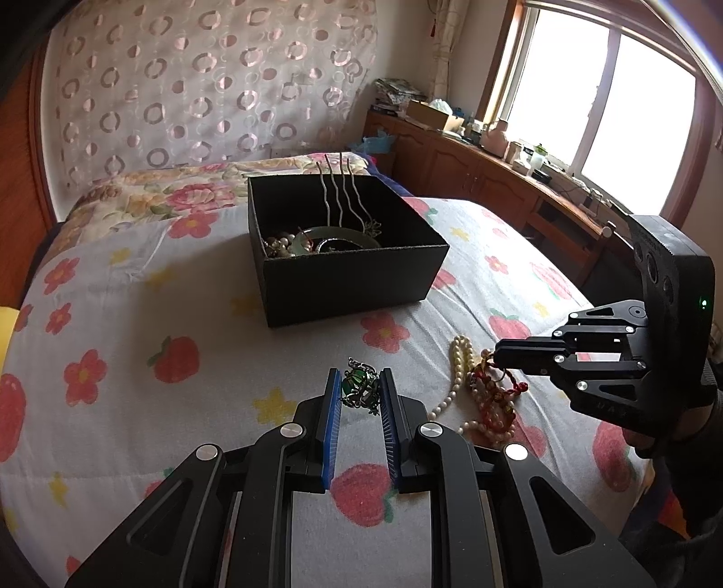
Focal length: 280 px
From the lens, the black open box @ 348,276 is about 16.8 centimeters away.
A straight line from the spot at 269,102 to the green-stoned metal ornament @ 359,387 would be 202.8 centimeters long.
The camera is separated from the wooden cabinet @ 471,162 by 128.6 centimeters.
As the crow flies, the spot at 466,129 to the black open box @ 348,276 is 191.2 centimeters.
